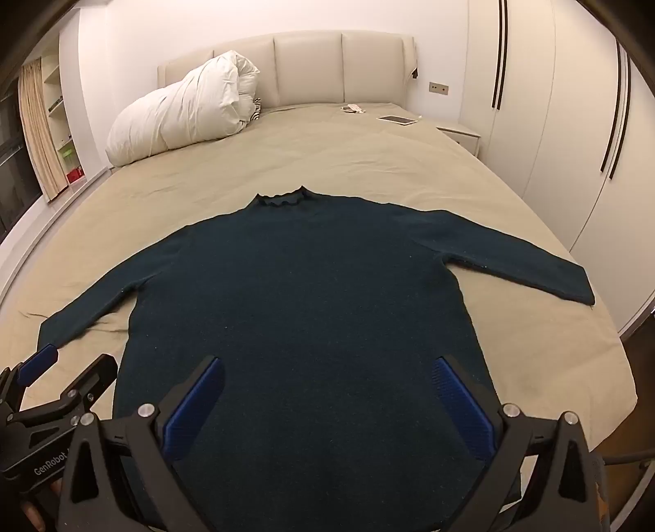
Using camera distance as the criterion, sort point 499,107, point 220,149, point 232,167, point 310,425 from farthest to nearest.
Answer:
point 499,107 → point 220,149 → point 232,167 → point 310,425

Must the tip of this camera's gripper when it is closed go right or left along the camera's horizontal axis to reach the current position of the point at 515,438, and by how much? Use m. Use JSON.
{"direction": "right", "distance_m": 0.053}

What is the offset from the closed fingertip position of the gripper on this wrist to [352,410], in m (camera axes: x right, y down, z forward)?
(0.020, 0.079, 0.080)

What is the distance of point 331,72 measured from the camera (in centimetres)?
127.0

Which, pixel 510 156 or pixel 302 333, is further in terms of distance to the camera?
pixel 510 156

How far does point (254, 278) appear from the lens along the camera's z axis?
33.3 centimetres

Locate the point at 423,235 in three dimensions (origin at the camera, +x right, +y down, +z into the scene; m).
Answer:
(0.147, -0.075, 0.369)

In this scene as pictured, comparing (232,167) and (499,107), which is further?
(499,107)

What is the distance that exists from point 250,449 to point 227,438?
0.97 inches

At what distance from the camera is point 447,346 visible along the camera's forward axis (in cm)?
25.1

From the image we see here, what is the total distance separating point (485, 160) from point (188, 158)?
1.843 m

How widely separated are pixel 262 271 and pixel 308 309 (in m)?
0.096

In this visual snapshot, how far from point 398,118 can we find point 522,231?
1039 mm

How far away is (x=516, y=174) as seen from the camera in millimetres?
1147

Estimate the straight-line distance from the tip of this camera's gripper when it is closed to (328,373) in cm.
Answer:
11.9

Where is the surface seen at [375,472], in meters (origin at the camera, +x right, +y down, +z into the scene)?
(0.040, 0.161, 0.168)

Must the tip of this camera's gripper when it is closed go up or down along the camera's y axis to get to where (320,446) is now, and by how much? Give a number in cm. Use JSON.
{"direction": "down", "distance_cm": 10.5}

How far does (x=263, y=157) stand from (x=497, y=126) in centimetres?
158.4

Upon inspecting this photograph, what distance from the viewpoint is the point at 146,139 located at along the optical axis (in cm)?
87.0

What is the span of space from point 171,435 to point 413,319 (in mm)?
264

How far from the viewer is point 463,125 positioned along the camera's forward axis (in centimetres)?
154.7

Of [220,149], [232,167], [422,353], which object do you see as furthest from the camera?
[220,149]

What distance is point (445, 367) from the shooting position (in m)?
0.093

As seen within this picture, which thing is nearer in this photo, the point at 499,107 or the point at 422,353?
the point at 422,353

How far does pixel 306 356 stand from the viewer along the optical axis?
0.820ft

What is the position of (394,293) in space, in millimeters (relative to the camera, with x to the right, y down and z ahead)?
(80, 13, 302)

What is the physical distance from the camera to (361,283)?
0.315 meters
